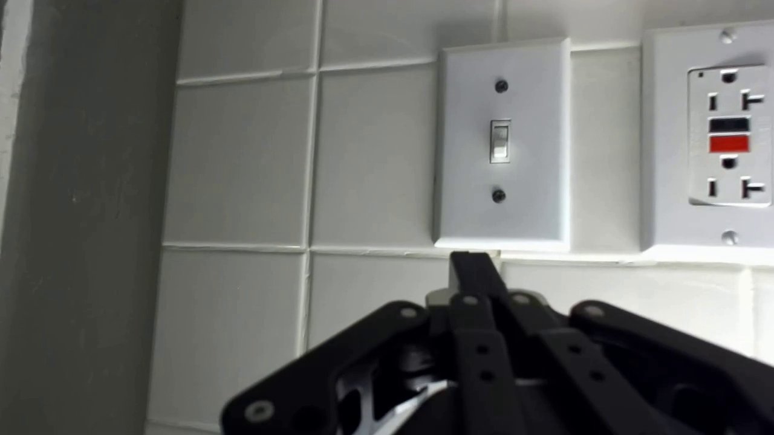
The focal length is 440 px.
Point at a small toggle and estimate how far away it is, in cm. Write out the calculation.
Position in the image: (500, 141)
Opposite edges: (499, 163), (500, 120)
Size in pixels = √((500 − 499)² + (163 − 120)²) = 43 px
Physical size ≈ 2.4 cm
Distance from the camera = focal length × physical size ÷ size in pixels = 440 × 2.4 ÷ 43 = 24.6 cm
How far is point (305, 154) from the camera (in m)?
0.271
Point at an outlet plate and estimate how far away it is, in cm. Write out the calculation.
Position in the image: (729, 226)
Opposite edges: (707, 25), (707, 254)
Size in pixels = 254 − 25 = 229 px
Physical size ≈ 11.0 cm
Distance from the camera = focal length × physical size ÷ size in pixels = 440 × 11.0 ÷ 229 = 21.1 cm
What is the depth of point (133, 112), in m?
0.316
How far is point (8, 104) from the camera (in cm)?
34.6
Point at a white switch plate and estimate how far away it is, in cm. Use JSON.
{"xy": [503, 224], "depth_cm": 22.9}
